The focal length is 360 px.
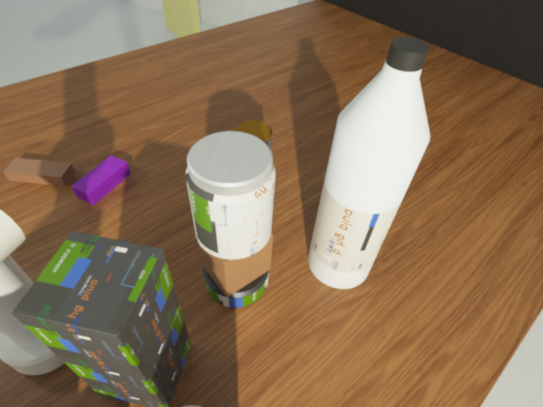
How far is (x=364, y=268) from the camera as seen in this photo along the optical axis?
1.502 feet

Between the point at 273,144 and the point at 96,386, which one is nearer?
the point at 96,386

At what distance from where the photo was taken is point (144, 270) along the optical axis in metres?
0.265

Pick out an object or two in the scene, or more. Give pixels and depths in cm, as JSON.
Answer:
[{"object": "jar", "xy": [231, 193], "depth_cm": 30.5}, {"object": "block", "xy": [101, 180], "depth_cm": 56.8}, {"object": "bottle", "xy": [370, 167], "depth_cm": 32.8}, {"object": "box", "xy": [110, 317], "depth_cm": 24.0}]

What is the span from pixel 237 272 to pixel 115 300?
0.568 ft

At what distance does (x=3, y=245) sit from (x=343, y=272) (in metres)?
0.355

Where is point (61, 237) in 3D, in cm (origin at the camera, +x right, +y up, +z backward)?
(-30.7, -4.9, -52.0)

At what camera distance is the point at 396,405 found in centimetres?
39.0

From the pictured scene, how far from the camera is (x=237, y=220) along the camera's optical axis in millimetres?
327

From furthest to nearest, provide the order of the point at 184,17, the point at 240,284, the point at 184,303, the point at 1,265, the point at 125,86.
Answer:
the point at 184,17 > the point at 125,86 > the point at 184,303 > the point at 240,284 > the point at 1,265

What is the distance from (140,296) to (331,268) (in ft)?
0.870

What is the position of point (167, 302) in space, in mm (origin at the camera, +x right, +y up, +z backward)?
(-92, -88, -314)

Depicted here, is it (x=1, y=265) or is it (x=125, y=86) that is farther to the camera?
(x=125, y=86)

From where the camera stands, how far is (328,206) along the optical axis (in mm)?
400

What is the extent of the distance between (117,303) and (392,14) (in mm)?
1175

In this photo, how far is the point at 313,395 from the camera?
1.286 feet

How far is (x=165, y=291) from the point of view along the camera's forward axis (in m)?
0.306

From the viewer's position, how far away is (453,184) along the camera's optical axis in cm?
63.8
